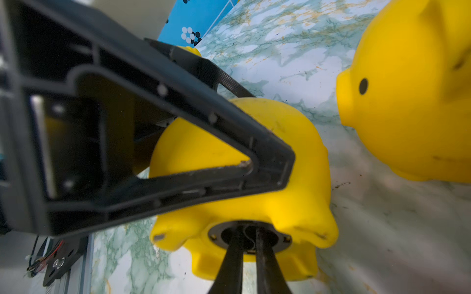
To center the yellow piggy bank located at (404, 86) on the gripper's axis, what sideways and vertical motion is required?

Go 0.068 meters to the right and 0.077 meters up.

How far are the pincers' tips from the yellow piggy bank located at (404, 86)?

About 0.103 meters straight-line.

